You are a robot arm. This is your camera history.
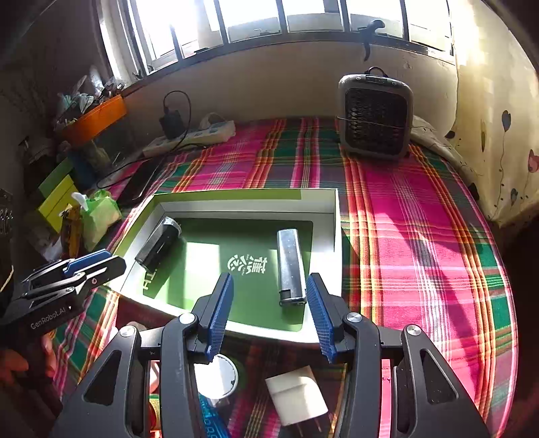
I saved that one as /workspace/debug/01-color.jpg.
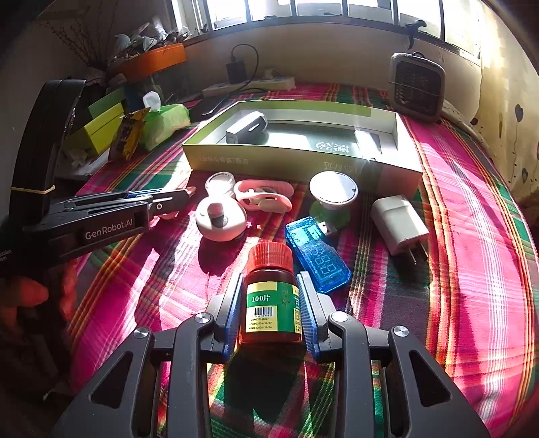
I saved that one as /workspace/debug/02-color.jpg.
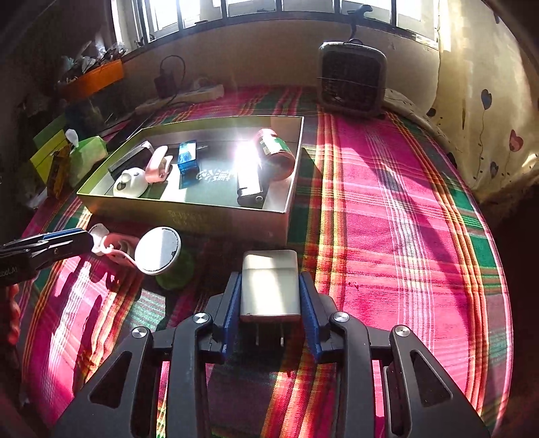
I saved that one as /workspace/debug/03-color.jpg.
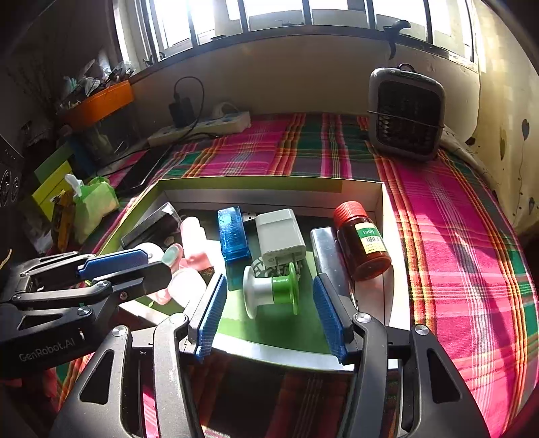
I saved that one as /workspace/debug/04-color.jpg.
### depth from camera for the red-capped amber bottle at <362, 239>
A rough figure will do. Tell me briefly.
Roughly 13 cm.

